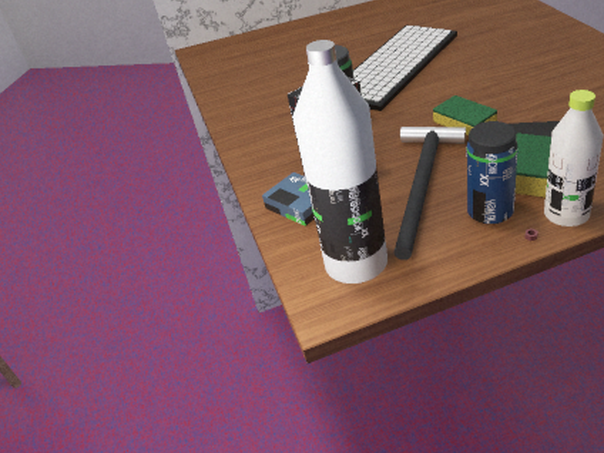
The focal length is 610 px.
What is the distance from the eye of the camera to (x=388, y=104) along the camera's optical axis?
1177mm

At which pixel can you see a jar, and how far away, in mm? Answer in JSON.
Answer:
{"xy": [492, 171], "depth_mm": 794}

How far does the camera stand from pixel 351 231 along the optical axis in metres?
0.760

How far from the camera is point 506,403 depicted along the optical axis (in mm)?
1661

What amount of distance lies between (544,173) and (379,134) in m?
0.330

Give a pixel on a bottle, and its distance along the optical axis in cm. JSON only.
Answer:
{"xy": [573, 163], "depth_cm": 76.1}

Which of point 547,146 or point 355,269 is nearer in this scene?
point 355,269

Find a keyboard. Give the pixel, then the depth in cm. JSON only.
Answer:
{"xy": [399, 63], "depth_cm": 127.4}

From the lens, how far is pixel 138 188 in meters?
2.879

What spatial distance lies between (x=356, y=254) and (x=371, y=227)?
4.2 cm

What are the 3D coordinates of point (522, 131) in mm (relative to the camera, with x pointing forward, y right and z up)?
(1013, 375, 163)

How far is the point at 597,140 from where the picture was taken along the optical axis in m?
0.745

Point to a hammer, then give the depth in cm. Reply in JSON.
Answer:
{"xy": [422, 178], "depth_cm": 93.0}

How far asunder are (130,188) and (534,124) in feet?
7.219

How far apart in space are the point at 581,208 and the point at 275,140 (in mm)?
563

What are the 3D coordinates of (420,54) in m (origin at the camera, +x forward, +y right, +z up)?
(1.285, 0.252, 0.363)

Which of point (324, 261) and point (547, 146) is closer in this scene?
point (324, 261)

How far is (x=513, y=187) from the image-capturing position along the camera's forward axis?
2.703ft

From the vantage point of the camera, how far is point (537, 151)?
0.906 metres

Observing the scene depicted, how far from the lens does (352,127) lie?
2.217 ft
